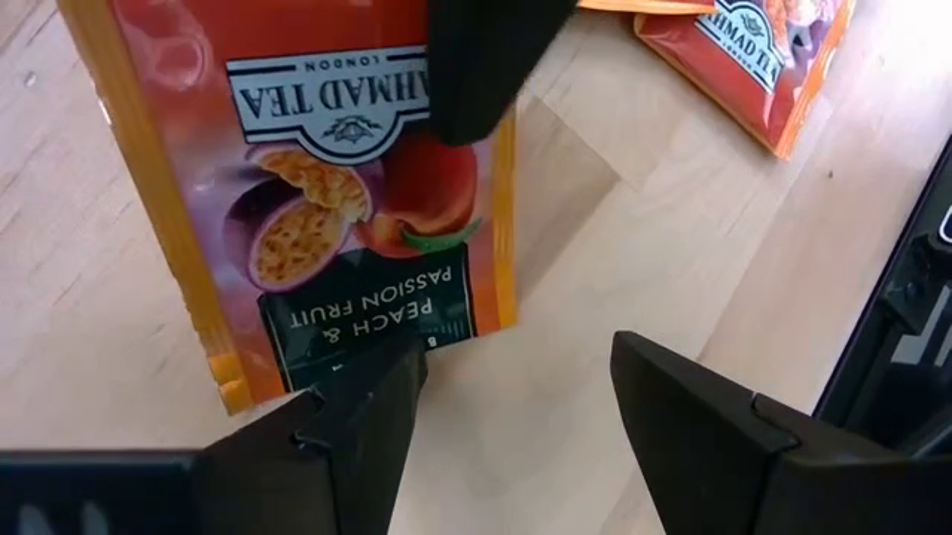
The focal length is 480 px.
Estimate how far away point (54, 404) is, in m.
0.097
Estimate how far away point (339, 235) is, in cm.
9.0
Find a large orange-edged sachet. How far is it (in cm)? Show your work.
Pixel: (332, 220)
Endpoints: (151, 218), (427, 103)
Apparent size = √((427 - 151)² + (218 - 103)²) = 299 px
Physical size ≈ 5.0 cm
Distance = focal length · physical size / apparent size = 480 · 5.0 / 299 = 8.0 cm
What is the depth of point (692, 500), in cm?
7.5
